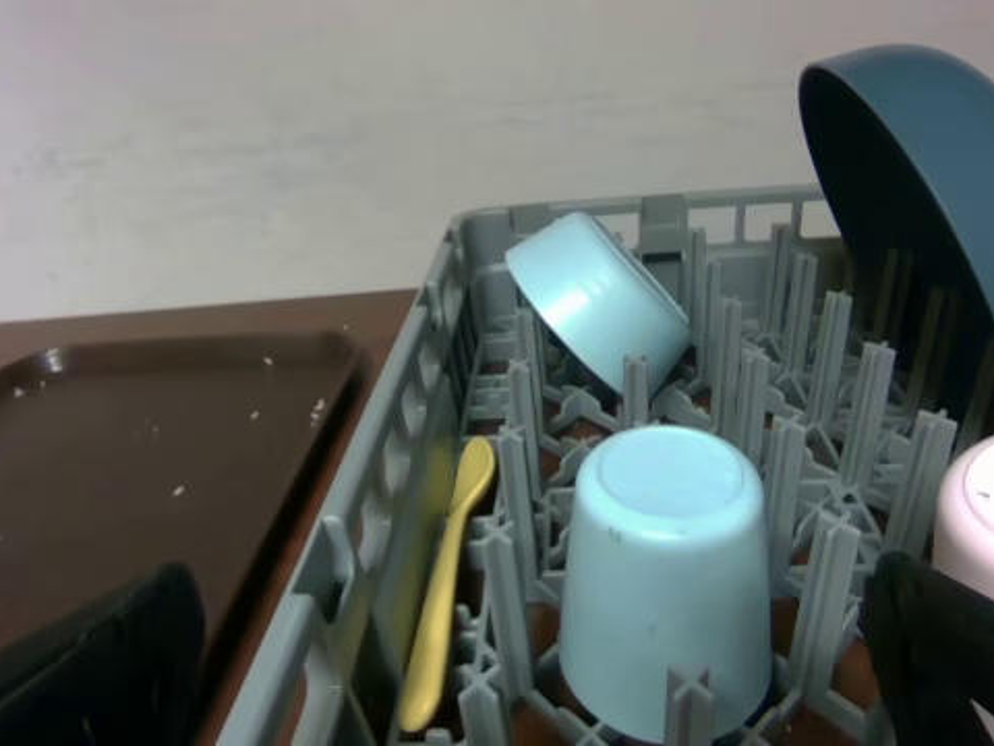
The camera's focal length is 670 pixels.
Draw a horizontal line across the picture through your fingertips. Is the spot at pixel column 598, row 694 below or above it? Below.
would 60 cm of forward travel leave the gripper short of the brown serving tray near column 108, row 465 No.
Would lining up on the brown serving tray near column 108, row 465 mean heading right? No.
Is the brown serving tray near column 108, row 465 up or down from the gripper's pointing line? Down.
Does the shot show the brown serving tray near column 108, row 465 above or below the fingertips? Above.
